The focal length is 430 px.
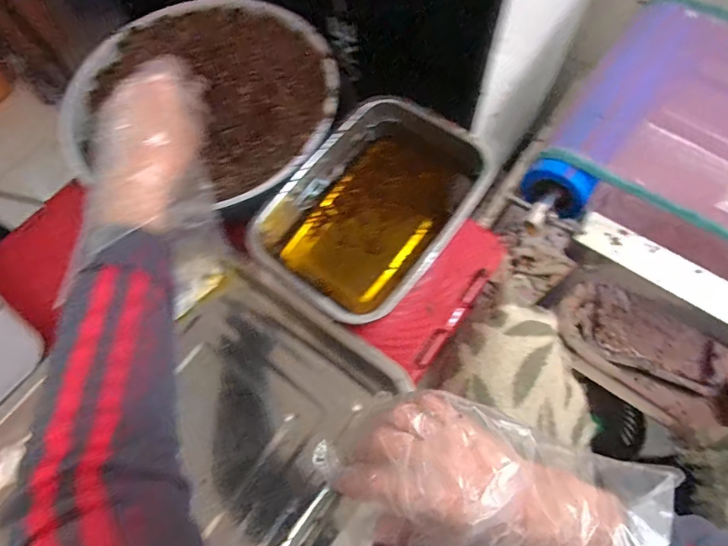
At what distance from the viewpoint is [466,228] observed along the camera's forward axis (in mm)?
429

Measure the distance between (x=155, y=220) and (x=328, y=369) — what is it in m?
0.190

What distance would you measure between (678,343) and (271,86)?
639mm

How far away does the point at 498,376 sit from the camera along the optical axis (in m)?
0.389

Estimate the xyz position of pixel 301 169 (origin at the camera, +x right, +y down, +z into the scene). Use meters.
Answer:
(-0.058, -0.095, 0.396)

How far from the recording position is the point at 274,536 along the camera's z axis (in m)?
0.340

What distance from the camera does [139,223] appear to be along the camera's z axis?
0.289 m

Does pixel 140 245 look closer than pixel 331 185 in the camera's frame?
Yes

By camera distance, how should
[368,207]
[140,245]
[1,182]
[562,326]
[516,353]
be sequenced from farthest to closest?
[1,182], [562,326], [368,207], [516,353], [140,245]

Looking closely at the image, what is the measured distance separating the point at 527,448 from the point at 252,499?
0.780 ft

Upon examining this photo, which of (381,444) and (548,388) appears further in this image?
(548,388)

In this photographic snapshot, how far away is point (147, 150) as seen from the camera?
0.314 meters

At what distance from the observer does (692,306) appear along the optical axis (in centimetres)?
40.1

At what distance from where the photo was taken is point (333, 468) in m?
0.297

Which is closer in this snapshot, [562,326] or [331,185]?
[331,185]

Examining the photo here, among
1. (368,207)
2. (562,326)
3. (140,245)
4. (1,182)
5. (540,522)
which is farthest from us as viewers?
(1,182)

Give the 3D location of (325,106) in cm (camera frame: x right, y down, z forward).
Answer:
(-3.6, -15.7, 40.3)

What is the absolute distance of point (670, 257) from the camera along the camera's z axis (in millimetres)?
415

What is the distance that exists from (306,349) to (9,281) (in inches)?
13.54

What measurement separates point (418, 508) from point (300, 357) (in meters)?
0.182

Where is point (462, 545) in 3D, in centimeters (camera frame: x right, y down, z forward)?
(5.8, 16.1, 25.2)

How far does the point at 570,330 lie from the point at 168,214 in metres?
0.533

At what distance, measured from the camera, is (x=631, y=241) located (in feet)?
1.382
